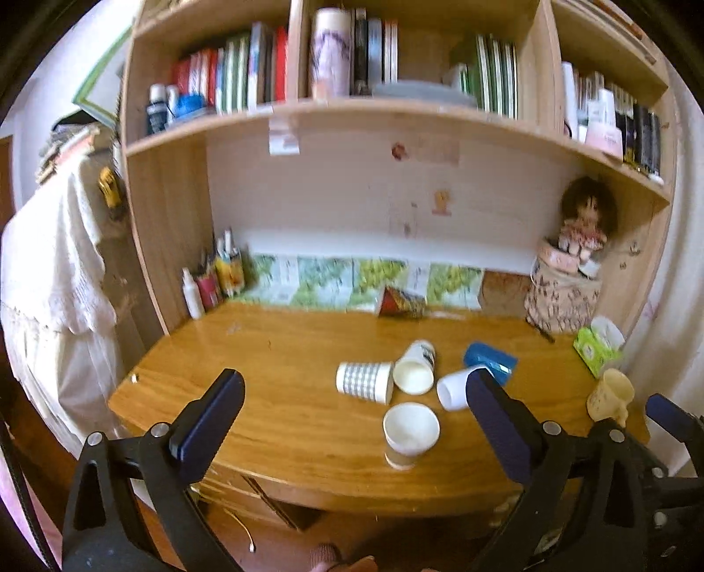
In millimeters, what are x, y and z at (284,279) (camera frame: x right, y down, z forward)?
(-198, -45, 768)

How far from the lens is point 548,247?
54.7 centimetres

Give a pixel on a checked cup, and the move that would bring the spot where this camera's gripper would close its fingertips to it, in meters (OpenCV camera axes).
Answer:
(364, 380), offset (0.019, 0.097, 0.270)

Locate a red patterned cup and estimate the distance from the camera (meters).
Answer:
(401,303), 0.603 meters

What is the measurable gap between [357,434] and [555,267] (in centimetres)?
59.1

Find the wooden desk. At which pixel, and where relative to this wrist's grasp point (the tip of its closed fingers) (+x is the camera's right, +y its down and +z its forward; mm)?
(281,414), offset (-114, 159, 267)

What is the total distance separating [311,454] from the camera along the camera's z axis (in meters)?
0.34

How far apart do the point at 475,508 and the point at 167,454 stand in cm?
48.3

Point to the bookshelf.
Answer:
(352, 115)

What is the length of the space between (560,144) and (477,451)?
18.78 inches

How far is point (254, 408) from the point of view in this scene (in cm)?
40.3

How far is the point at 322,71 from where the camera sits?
28.3cm

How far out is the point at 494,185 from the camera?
563 millimetres

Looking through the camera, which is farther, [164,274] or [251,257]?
[251,257]

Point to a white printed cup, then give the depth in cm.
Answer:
[415,367], 42.5 cm

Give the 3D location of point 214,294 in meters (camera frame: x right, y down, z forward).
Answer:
(-0.370, -0.002, 0.656)

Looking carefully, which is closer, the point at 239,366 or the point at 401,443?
the point at 401,443

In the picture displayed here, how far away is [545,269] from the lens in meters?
0.56

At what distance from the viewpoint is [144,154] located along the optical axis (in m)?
0.39

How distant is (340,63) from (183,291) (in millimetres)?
610

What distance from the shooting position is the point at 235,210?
0.68m

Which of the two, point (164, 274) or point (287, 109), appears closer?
point (287, 109)
